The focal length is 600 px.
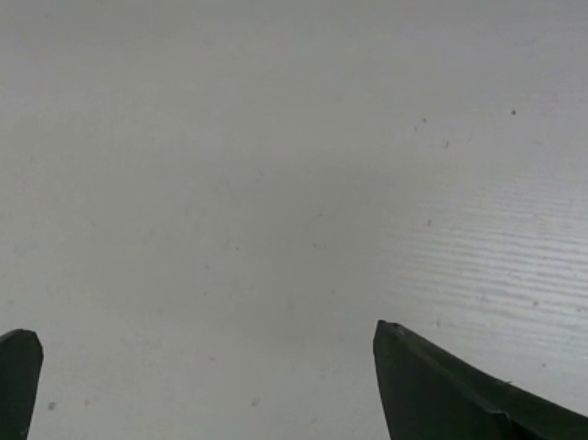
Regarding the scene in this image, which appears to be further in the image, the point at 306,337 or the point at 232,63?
the point at 232,63

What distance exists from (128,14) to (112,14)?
1.5cm

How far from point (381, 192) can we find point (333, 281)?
0.054m

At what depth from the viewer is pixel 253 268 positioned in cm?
33.1

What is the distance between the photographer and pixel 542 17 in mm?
338

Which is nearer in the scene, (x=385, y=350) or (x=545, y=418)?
(x=545, y=418)

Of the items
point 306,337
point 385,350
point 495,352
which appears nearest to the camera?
point 385,350

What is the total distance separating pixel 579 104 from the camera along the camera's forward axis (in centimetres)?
31.6

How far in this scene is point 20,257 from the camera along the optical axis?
14.88 inches

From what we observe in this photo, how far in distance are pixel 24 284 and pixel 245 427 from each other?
0.178 meters

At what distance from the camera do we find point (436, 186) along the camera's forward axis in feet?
1.051

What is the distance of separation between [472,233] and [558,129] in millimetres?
67

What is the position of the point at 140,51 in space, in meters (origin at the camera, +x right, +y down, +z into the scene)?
(-0.106, -0.116, 0.409)

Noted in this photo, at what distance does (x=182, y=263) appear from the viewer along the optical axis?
0.345 metres

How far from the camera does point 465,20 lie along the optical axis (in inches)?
13.75

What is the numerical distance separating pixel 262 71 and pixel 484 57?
12.7 centimetres

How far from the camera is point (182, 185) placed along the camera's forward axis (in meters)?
0.363

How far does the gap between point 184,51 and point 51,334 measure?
203 millimetres

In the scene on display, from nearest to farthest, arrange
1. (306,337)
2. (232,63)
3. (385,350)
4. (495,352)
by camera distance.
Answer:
(385,350), (495,352), (306,337), (232,63)

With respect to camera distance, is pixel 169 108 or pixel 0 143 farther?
pixel 0 143

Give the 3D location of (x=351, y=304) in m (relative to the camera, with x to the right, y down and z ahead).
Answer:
(0.029, 0.044, 0.311)

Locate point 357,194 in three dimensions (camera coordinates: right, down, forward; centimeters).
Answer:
(3.3, -1.3, 33.1)

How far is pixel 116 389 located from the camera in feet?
1.076
